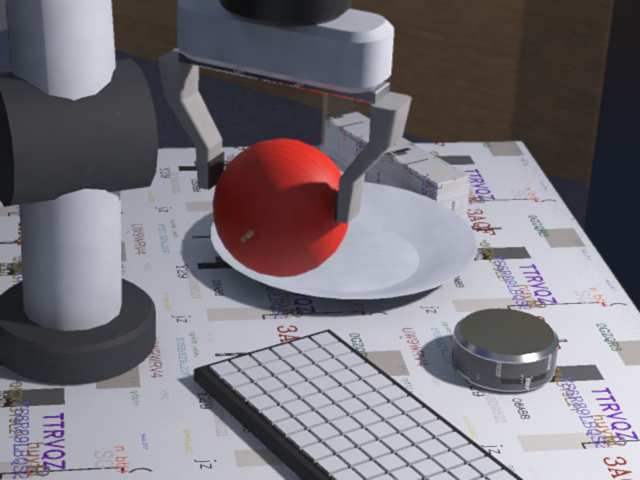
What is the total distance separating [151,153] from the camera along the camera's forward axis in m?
1.21

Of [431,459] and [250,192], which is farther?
[431,459]

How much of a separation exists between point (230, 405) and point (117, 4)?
3.52 meters

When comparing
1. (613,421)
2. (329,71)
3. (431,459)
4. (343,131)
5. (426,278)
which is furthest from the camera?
(343,131)

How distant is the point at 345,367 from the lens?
1.28m

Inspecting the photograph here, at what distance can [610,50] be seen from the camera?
9.883 ft

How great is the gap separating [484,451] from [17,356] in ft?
1.22

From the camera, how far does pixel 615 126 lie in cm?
299.8

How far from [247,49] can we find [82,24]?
0.41 m

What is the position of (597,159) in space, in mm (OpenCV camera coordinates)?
(537, -156, 3103)

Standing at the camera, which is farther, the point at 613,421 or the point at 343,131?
the point at 343,131

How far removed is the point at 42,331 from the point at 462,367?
335mm

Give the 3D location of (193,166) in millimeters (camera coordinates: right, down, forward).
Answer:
(-130, -76, 1649)

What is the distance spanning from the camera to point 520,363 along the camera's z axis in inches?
49.70

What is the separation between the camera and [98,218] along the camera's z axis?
123.4 centimetres

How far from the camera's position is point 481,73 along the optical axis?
4.01m

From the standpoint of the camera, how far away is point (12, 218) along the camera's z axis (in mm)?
1521
